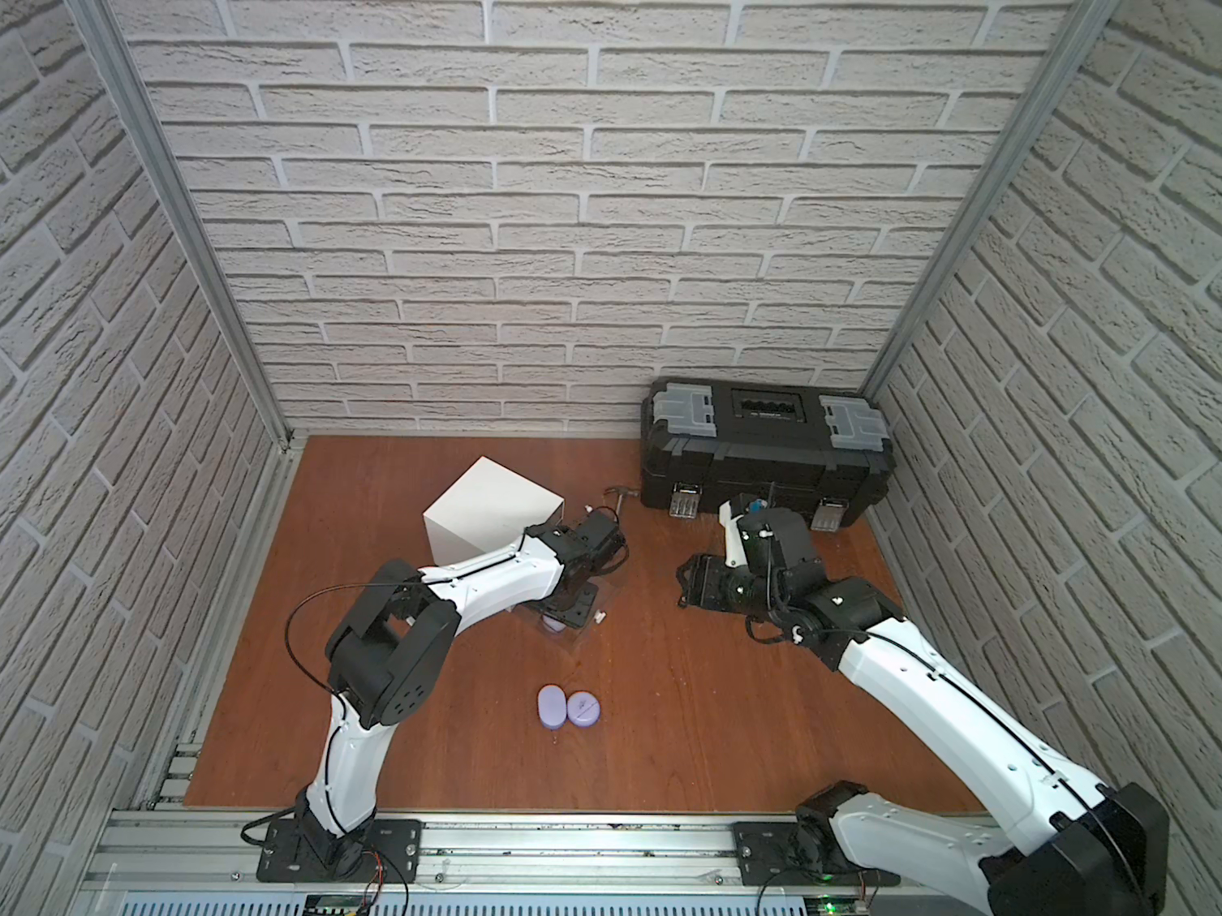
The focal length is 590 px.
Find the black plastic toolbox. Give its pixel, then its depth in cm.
(713, 445), 98.1 cm
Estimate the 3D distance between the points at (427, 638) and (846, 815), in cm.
49.9
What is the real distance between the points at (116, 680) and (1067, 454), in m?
1.261
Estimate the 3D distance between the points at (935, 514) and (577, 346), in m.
0.678
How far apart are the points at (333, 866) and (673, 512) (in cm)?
74.0
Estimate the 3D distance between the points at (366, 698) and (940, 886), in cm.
54.1
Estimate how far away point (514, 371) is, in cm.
114.7
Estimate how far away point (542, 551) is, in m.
0.670
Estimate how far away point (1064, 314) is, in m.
0.743
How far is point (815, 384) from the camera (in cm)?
115.7
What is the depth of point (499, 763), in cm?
81.7
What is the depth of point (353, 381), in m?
1.163
